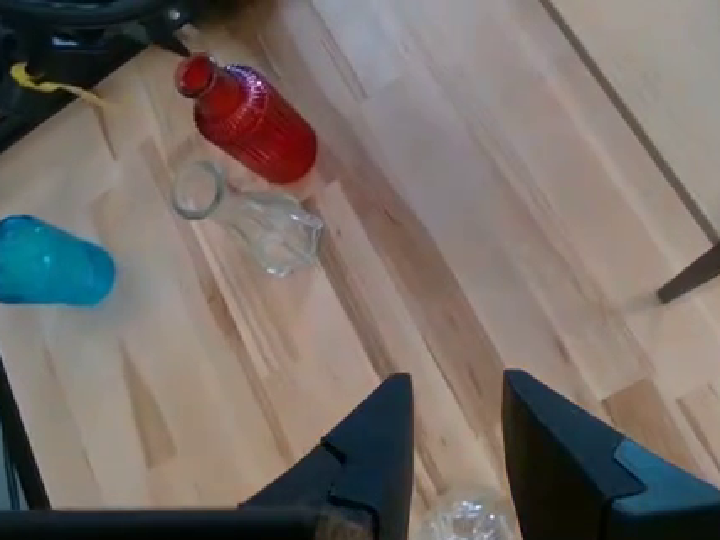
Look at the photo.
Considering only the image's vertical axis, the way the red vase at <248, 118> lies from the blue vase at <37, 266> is up.
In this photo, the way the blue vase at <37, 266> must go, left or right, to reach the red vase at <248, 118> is right.
